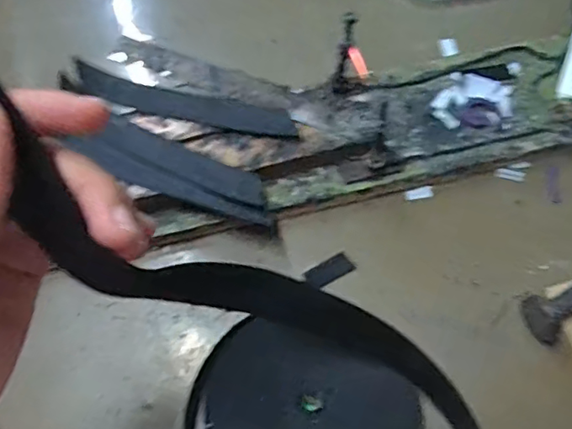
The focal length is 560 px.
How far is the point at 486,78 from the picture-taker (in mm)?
475

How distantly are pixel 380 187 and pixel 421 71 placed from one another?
0.116m

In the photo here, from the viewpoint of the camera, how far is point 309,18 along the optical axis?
54.1 cm

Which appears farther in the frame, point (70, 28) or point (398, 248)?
point (70, 28)

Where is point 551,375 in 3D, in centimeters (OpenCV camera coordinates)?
(18.0, 10.9, 37.5)

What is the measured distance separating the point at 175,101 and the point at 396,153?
0.175 m

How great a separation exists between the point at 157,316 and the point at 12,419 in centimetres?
12.1

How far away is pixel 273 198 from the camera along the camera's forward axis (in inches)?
16.54

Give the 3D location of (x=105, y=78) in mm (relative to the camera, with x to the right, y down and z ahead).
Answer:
(-133, -101, 423)

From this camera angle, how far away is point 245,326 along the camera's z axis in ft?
1.206

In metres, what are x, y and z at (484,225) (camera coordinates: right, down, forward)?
(0.155, 0.009, 0.431)

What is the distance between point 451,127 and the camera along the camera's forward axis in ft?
1.486

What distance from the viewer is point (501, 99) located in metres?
0.464

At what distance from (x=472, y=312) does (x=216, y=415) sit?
19.0 centimetres

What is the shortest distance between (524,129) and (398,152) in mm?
108

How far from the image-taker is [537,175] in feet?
1.479

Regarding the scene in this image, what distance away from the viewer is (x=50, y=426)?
1.237ft

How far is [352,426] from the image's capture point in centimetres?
35.1
